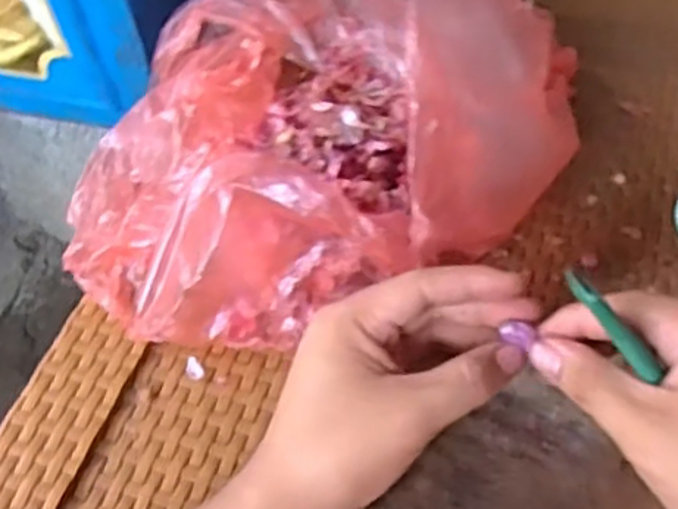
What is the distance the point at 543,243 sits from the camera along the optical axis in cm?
57.7

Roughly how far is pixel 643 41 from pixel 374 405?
47.5 centimetres

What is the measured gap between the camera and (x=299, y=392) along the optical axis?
39.1 cm

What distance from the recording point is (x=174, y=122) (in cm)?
57.1

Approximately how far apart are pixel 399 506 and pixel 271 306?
153mm

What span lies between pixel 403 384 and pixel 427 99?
0.195 meters

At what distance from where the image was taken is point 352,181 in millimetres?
541

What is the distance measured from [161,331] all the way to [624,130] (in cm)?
37.3

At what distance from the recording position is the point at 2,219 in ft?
4.973

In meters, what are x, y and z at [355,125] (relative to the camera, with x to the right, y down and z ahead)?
(0.011, -0.086, 0.571)

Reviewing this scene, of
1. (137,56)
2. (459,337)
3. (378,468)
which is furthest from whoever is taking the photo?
(137,56)

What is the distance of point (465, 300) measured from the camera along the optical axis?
401mm

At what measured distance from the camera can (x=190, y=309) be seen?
54.5 centimetres

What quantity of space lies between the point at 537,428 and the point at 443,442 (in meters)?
0.051

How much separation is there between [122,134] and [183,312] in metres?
0.154

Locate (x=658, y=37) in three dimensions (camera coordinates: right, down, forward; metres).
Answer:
(0.264, -0.180, 0.714)

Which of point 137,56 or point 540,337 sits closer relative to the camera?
point 540,337

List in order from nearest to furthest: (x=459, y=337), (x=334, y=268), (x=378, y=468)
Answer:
(x=378, y=468) → (x=459, y=337) → (x=334, y=268)

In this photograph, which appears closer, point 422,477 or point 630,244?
point 422,477

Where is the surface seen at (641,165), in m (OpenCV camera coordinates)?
(0.217, -0.064, 0.621)

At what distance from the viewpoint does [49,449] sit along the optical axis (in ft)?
1.612

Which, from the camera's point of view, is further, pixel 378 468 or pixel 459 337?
pixel 459 337

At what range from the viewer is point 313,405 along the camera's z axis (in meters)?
0.383
